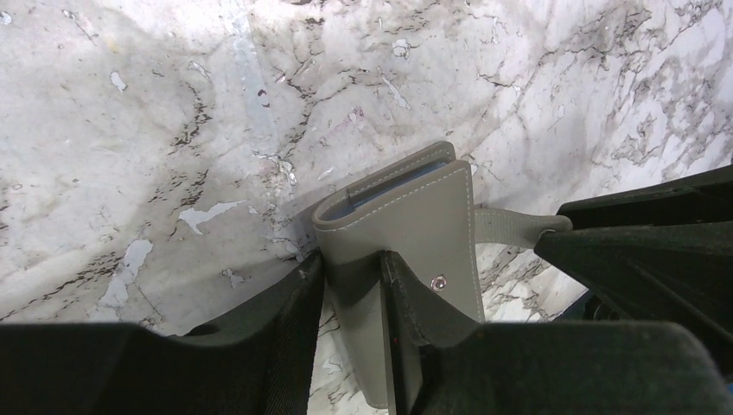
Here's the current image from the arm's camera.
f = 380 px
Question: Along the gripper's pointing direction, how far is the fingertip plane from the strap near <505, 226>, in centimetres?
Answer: 4.3 cm

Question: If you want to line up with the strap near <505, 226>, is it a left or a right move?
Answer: Right

